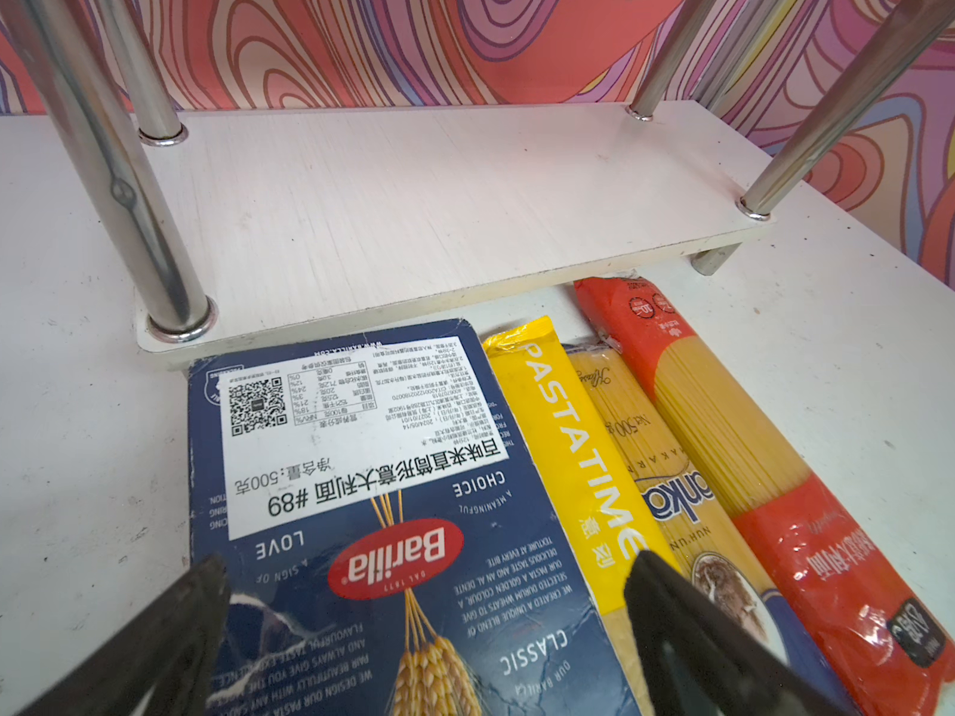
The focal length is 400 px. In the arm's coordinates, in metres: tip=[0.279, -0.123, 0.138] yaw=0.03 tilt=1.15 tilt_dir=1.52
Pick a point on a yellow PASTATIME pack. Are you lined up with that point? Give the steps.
Yellow PASTATIME pack: pixel (610, 528)
Spot straight below the gripper: (394, 615)
Gap right in the image ≈ 0.113 m
Gap up in the image ≈ 0.042 m
Image right, in the arm's axes = (cos(yaw), sin(yaw)) = (cos(0.03), sin(0.03)) = (1.000, 0.030)
Image up, in the arm's axes = (-sin(yaw), cos(yaw)) = (-0.030, 1.000)
Move = gap right · image right + gap up · image up = 0.113 · (1.000, 0.030) + 0.042 · (-0.030, 1.000) = (0.112, 0.045) m
Target = tip + move = (0.279, -0.123) + (0.112, 0.045) = (0.391, -0.078) m
Distance to move = √(0.112² + 0.045²) = 0.121 m
Lined up (within 0.02 m)? 0.121 ≥ 0.02, so no
